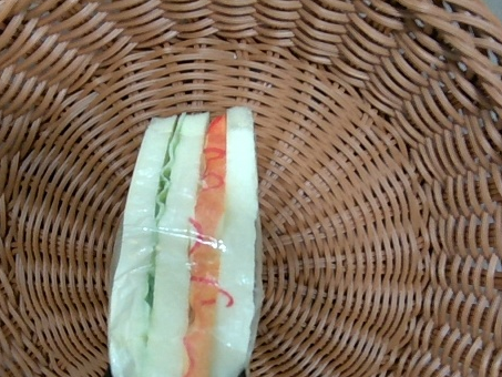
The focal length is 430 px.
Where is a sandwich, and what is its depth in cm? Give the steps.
Location: (186, 271)
Opposite edges: (110, 303), (260, 307)
Apparent span = sqrt((260 - 110)^2 + (307 - 303)^2) = 150 px
Actual span ≈ 5.0 cm
Depth = focal length * actual span / apparent span = 430 * 5.0 / 150 = 14.3 cm
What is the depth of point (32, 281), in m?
0.231
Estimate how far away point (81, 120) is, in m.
0.211
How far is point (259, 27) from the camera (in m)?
0.191
